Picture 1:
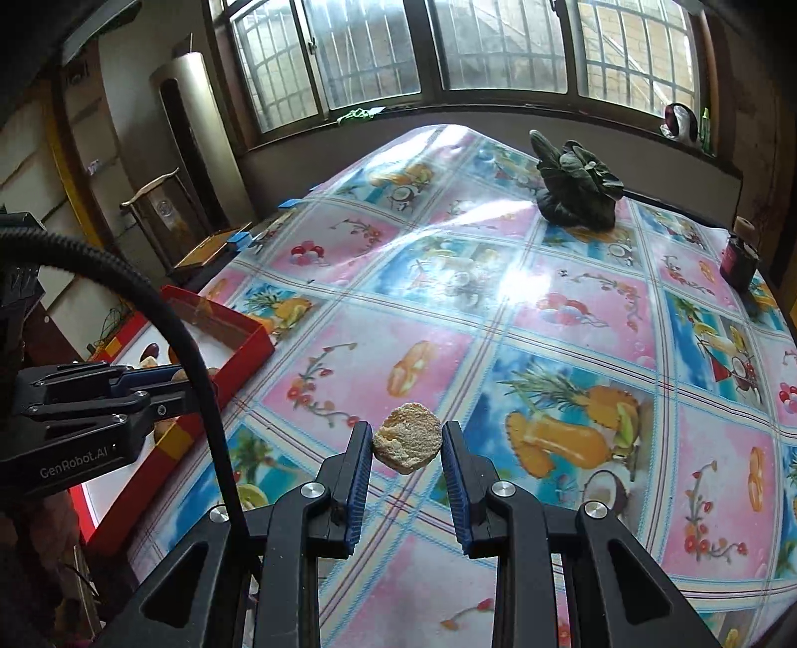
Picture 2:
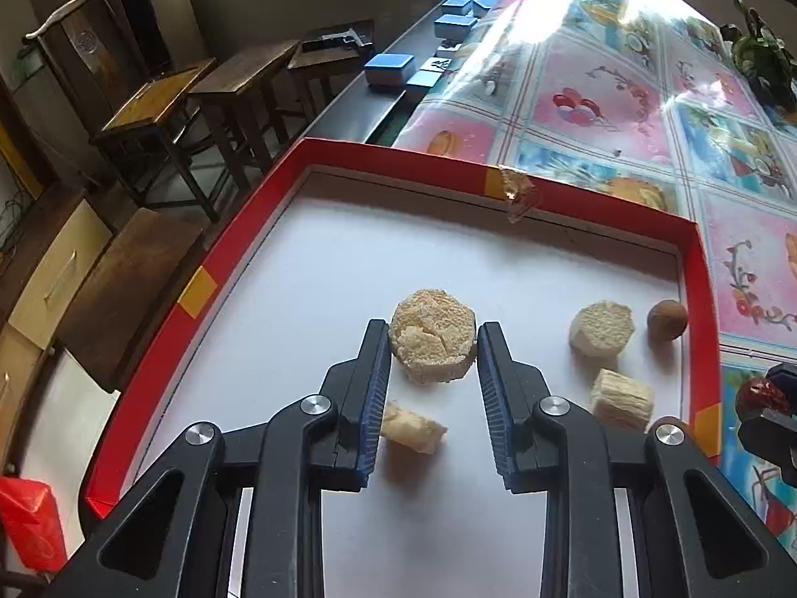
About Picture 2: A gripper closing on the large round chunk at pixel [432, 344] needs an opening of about 26 mm.
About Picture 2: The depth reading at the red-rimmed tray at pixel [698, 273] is 178 mm.
